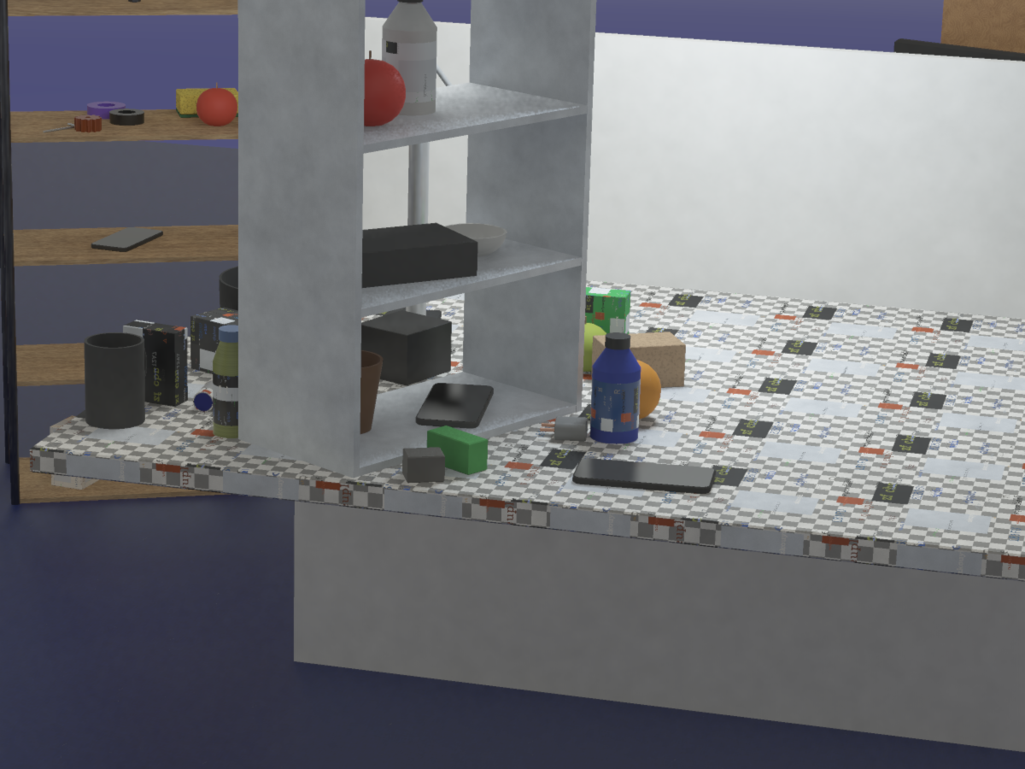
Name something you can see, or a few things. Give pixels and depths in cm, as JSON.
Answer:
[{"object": "bottle", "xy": [225, 384], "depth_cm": 318.8}, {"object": "mug", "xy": [114, 380], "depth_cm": 321.1}]

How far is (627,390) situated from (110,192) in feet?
14.41

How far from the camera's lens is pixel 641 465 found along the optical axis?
123.06 inches

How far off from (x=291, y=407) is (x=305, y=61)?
0.40 meters

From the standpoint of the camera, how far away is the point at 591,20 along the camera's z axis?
3210 mm

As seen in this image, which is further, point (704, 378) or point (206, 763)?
point (206, 763)

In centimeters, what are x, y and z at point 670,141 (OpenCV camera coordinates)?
(22.5, -34.5, 388.9)

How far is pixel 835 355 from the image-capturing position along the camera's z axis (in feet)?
11.88

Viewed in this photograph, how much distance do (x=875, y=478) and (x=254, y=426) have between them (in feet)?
2.36

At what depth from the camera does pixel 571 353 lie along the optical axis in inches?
131.19

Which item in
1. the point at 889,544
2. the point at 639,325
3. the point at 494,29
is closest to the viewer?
the point at 889,544

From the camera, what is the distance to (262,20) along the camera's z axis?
303.7 centimetres

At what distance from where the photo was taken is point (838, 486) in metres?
3.10

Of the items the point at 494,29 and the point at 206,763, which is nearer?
the point at 494,29

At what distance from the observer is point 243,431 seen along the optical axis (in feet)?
10.49

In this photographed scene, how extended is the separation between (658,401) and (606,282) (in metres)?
0.68

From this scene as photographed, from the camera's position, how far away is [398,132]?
304.9 centimetres

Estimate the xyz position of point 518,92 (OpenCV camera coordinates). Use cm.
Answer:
(0.8, -35.2, 330.6)
